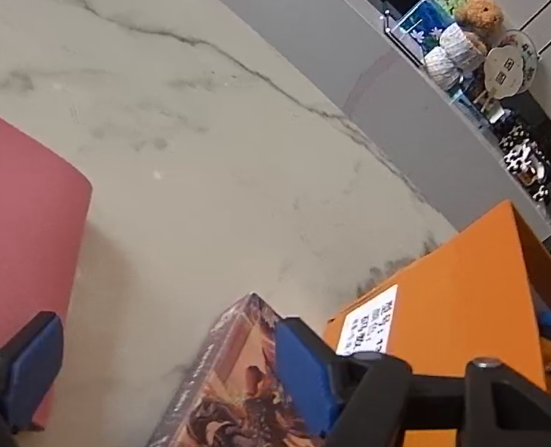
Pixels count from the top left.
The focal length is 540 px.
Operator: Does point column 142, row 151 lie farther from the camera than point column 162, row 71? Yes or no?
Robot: No.
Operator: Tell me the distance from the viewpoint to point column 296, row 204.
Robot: 34.2 cm.
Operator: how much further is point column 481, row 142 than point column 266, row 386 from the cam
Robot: 129.7 cm.
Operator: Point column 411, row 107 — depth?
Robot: 148.4 cm.
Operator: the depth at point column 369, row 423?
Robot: 7.7 cm.
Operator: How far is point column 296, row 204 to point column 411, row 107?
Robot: 123.9 cm.
